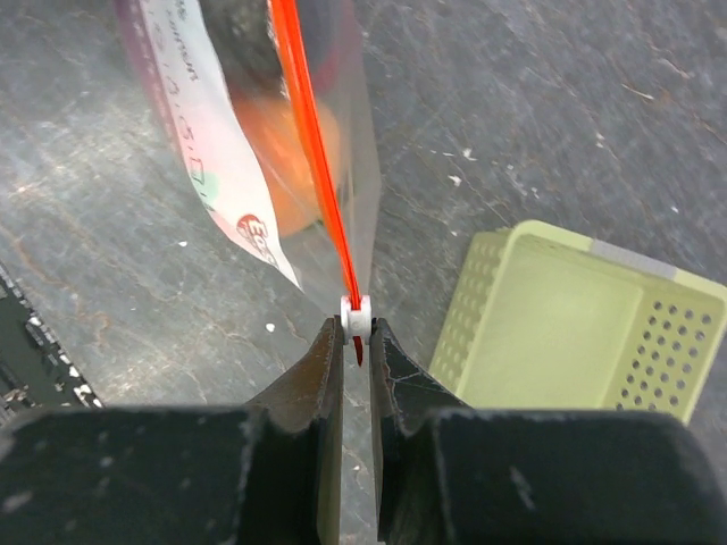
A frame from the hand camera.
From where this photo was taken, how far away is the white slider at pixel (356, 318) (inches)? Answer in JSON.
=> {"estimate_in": 5.3}
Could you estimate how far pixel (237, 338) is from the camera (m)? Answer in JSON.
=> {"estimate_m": 0.372}
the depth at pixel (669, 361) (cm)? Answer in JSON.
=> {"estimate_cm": 39.0}
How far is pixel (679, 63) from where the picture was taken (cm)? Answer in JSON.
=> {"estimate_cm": 40.1}
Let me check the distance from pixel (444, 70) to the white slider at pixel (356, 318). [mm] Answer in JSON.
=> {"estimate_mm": 301}
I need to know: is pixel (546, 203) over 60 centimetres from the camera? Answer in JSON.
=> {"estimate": false}
